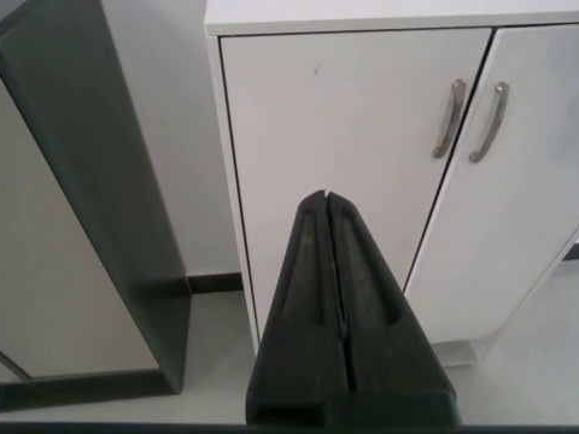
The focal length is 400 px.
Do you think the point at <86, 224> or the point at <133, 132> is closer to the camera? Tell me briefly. I'd say the point at <86, 224>.
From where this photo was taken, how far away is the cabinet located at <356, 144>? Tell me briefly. Maybe 457 millimeters.
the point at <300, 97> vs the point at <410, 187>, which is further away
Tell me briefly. Probably the point at <410, 187>.
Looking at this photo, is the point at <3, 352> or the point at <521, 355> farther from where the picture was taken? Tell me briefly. Probably the point at <521, 355>.
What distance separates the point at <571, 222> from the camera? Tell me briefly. I'd estimate 603 millimeters.
